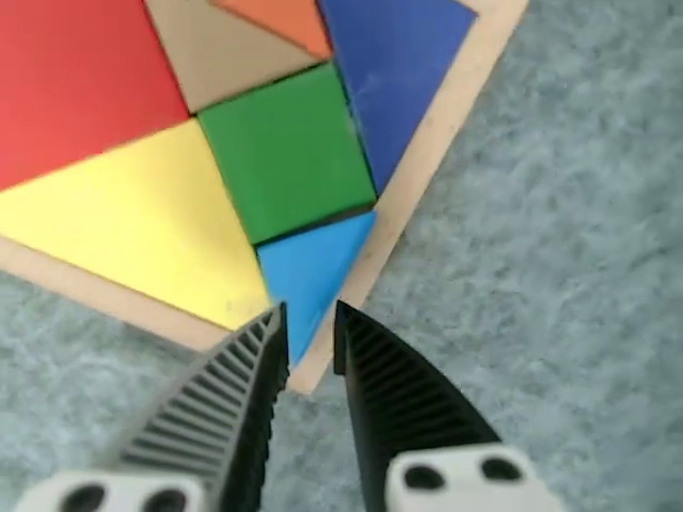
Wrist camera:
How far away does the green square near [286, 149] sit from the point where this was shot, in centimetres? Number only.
12.0

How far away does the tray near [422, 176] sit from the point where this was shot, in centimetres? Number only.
12.3

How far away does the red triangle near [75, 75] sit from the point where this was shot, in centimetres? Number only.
11.4

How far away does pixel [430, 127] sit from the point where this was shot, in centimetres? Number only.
12.0

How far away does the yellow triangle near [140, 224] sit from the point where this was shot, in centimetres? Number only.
12.7

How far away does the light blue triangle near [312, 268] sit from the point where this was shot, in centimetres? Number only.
13.0

